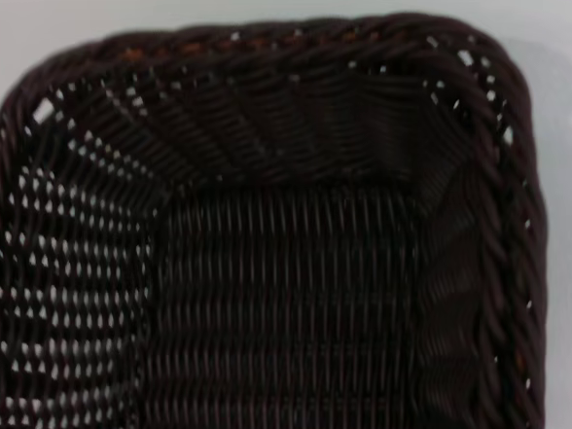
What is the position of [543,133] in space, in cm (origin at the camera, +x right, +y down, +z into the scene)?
(12.9, -4.1, 29.6)

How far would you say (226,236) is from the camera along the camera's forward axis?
0.33 meters

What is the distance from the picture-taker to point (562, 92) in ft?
0.98

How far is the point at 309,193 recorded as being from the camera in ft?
1.04

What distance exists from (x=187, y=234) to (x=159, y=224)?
0.02 meters

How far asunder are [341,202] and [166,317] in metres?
0.12

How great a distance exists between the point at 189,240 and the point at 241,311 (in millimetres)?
52

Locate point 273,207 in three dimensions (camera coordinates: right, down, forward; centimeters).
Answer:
(-0.7, -0.4, 32.3)

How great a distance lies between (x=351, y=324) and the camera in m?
0.30

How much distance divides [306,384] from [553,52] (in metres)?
0.21

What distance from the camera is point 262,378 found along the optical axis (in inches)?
12.00

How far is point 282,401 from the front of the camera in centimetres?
29.9

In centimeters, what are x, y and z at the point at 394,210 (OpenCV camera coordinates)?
(5.6, -0.2, 30.2)

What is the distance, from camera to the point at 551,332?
10.95 inches

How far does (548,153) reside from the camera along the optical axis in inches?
11.54

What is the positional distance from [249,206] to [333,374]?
10.0cm

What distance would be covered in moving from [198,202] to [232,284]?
0.05 metres

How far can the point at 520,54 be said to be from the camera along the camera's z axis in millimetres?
306
